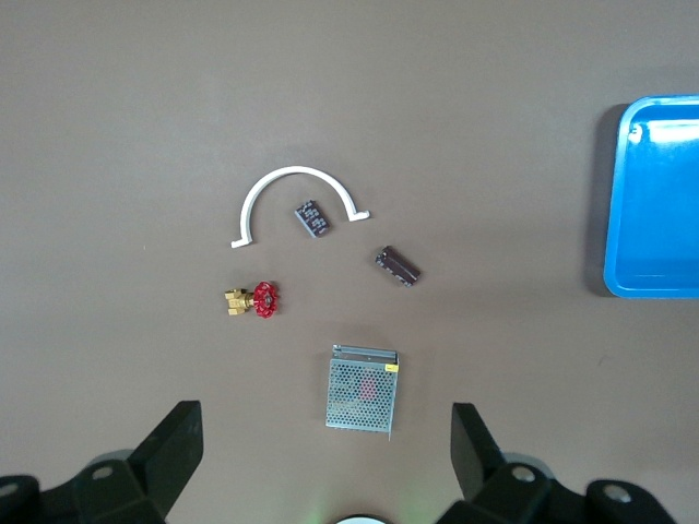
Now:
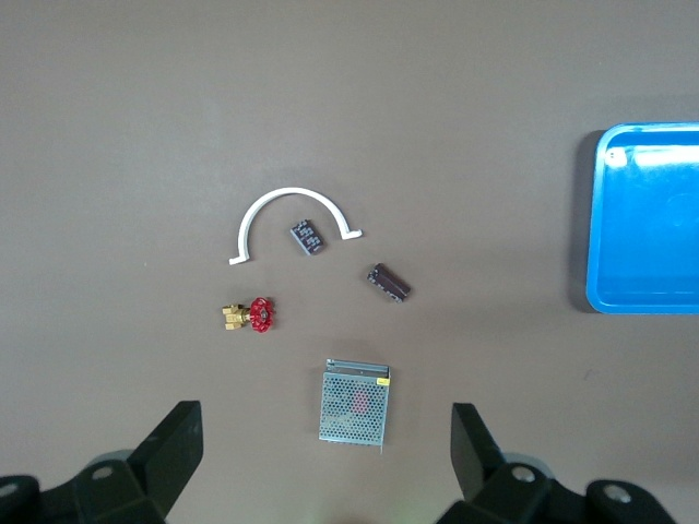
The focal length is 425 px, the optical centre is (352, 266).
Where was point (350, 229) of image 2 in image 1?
[357, 210]
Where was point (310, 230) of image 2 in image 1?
[316, 212]
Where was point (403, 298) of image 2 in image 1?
[412, 282]
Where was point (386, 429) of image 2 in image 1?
[394, 415]
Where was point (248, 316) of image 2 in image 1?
[252, 301]
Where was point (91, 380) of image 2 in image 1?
[91, 367]
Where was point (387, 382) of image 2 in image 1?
[395, 368]
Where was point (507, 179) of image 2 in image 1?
[522, 157]
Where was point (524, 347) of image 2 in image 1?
[538, 332]
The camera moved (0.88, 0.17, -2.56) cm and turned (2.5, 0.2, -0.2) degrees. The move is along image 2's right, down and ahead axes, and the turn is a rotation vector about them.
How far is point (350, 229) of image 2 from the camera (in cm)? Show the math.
In image 1: (357, 210)
Lens distortion: small
With the camera's turn undone = (357, 210) rotated by (-2.5, -0.2, 0.2) degrees = (356, 229)
Shift in x = 356 - 350 = 6 px, too small to triangulate
Depth ≈ 63.5 cm
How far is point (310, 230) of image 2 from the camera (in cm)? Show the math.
In image 1: (316, 212)
Lens distortion: small
With the camera's turn undone = (316, 212) rotated by (-2.5, -0.2, 0.2) degrees = (315, 231)
Shift in x = 315 - 310 = 5 px, too small to triangulate
Depth ≈ 61.7 cm
